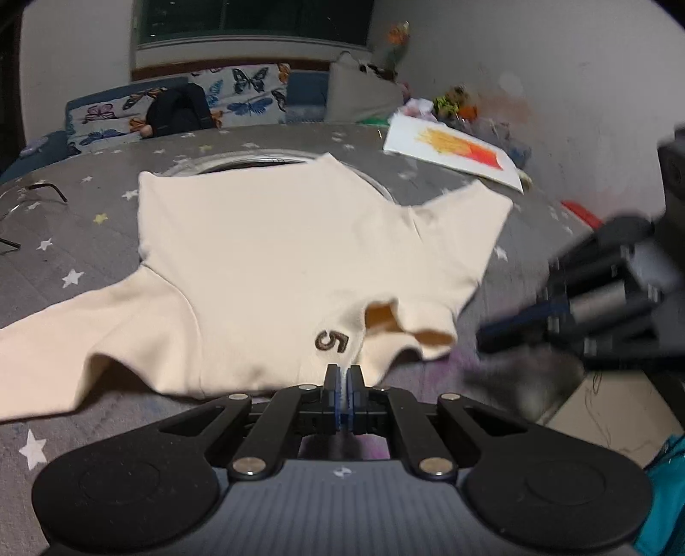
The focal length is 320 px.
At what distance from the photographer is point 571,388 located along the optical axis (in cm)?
20.3

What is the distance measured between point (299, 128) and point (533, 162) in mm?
1588

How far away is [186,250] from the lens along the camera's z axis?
0.806 ft

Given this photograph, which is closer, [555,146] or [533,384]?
[533,384]

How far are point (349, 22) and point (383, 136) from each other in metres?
2.64

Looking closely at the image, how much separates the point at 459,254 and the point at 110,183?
0.46 metres

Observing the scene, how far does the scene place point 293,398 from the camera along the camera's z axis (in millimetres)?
101

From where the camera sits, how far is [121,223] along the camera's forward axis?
0.894 feet

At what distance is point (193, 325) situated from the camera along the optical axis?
0.598ft

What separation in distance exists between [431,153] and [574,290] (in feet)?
1.60

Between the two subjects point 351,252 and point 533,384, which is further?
point 351,252

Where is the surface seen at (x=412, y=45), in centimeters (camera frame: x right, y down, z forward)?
(56.3, -201.8, 194.7)

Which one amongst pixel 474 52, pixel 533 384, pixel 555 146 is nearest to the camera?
pixel 533 384

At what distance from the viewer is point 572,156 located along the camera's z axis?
4.227 ft

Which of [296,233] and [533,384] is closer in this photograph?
[533,384]

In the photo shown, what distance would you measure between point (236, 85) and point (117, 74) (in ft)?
2.62

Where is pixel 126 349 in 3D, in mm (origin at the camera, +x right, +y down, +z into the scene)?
(-118, 30, 144)

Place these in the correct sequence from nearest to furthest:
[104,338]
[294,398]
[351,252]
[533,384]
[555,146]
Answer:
[294,398]
[104,338]
[533,384]
[351,252]
[555,146]

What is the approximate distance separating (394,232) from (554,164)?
171.9cm

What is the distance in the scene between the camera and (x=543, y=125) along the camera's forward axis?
1.37 metres

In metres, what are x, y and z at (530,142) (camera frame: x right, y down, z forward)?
(1.112, -0.902, 1.487)

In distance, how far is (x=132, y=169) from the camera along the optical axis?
1.240 feet

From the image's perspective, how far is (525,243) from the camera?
1.207 feet
